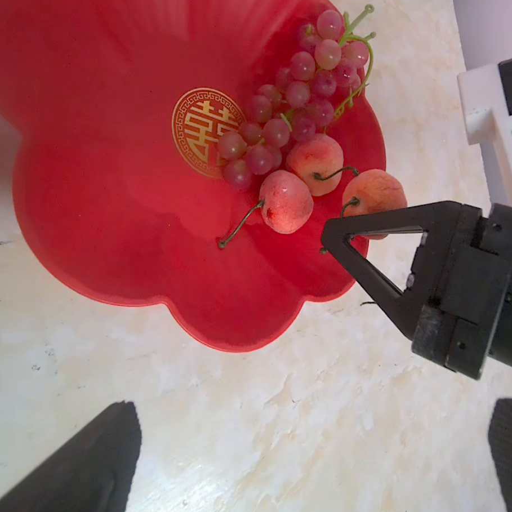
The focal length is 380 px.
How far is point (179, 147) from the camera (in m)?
0.243
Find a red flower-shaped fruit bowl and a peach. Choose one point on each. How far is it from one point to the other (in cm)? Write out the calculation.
Red flower-shaped fruit bowl: pixel (146, 12), depth: about 23.0 cm
Peach: pixel (371, 193), depth: about 23.9 cm
Offset in the image plane: about 17.3 cm
Depth offset = 23.9 - 23.0 = 0.9 cm
Distance = sqrt(offset in the image plane^2 + depth offset^2) = sqrt(17.3^2 + 0.9^2) = 17.3 cm
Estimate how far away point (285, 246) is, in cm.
26.8
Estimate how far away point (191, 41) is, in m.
0.259
